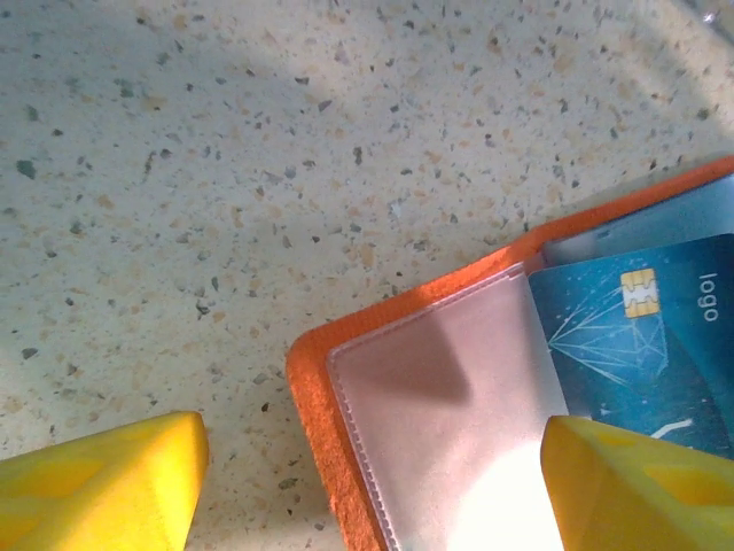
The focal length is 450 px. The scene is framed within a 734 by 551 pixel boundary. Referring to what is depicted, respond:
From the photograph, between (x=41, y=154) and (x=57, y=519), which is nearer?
(x=57, y=519)

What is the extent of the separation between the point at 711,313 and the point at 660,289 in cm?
1.4

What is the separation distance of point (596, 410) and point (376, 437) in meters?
0.054

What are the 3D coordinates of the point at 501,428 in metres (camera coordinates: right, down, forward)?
(0.035, 0.040, 0.115)

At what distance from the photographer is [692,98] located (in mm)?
129

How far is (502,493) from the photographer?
11.6cm

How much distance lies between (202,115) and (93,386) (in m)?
0.066

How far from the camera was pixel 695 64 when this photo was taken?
0.129m

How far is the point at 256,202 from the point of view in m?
0.105

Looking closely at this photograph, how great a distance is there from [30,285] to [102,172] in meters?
0.029

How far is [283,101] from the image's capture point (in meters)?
0.106

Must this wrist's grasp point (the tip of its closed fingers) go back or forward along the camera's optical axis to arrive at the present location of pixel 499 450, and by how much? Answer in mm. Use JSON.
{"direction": "forward", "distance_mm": 22}

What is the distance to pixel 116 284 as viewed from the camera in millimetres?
100

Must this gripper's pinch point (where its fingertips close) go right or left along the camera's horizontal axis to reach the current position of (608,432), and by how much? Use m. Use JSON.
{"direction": "right", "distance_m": 0.043}

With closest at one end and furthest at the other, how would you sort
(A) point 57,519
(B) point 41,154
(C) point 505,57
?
1. (A) point 57,519
2. (B) point 41,154
3. (C) point 505,57

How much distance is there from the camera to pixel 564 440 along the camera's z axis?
0.273 feet

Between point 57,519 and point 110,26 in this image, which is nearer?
point 57,519

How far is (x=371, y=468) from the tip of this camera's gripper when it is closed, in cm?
2.1

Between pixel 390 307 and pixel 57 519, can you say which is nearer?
pixel 57 519

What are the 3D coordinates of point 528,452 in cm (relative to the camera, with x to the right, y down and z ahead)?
(4.2, 4.7, 11.6)

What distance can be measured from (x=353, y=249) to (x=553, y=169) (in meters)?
0.059

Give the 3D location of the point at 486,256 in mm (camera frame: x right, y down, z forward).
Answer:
(30, -5, 114)

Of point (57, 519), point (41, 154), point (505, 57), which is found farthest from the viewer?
point (505, 57)

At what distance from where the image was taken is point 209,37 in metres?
0.102

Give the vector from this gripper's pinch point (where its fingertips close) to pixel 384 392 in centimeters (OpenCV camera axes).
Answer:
(0.3, -0.6, 1.6)

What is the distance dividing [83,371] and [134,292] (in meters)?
0.021

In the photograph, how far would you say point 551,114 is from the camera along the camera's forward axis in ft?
0.394
